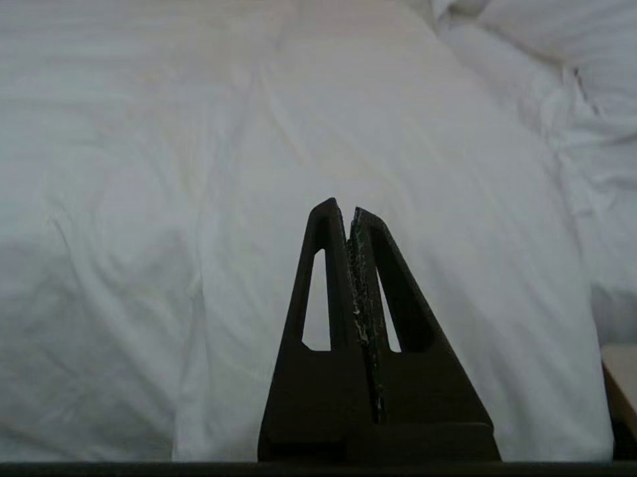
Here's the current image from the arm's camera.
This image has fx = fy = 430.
Comparing how far the pillows at (621, 60) and the surface at (144, 273) are from the camera, the farther is the pillows at (621, 60).
Measured from the camera, the surface at (112, 110) is 632 mm away.
The surface at (502, 154) sits 451 mm from the camera.
The range from the camera to the duvet at (389, 166) is 449 mm.
From where the picture was taken, the surface at (527, 380) is about 374 mm away.
In the depth comparison of the surface at (238, 338) and the surface at (105, 193), the closer one is the surface at (238, 338).
A string stretched from the pillows at (621, 60) to the surface at (112, 110) would measure 689 mm.
